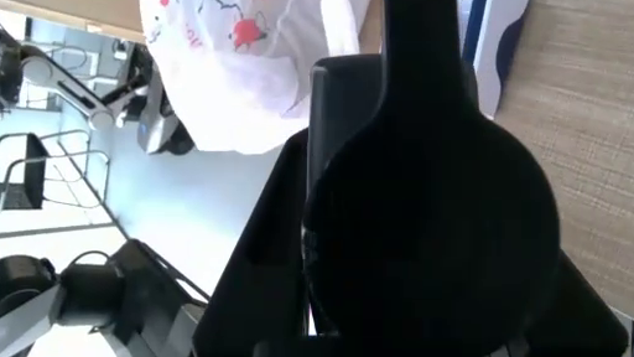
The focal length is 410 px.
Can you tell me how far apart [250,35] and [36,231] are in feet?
9.192

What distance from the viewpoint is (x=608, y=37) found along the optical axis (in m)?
0.268

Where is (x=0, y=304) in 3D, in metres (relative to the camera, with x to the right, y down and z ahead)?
(-0.367, 0.146, 0.498)

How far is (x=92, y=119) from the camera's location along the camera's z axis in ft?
6.219

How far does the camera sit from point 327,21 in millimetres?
409

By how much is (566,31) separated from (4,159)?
3.442m

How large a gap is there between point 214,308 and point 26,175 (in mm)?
3276

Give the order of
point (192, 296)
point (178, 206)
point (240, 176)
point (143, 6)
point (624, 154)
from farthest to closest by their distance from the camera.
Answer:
point (178, 206), point (240, 176), point (192, 296), point (143, 6), point (624, 154)

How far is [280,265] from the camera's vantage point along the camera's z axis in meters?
0.085

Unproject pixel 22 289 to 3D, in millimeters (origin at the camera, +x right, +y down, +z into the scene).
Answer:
(-352, 133, 512)

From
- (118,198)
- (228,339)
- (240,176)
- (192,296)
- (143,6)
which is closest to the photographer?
(228,339)

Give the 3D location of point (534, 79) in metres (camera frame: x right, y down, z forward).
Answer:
(0.170, -0.077, 0.304)

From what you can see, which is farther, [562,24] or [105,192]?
[105,192]

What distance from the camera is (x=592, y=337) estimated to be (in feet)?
0.227

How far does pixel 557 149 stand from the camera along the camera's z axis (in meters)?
0.293

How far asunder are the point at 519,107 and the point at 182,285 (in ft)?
1.452

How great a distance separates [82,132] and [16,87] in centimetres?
199.4

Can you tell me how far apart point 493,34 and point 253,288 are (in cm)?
26.7

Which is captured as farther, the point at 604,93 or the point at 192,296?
the point at 192,296

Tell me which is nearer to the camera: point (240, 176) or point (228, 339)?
point (228, 339)

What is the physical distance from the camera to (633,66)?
258 mm

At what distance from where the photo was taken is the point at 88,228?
2865 mm

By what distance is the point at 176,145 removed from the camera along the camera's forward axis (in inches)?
79.97
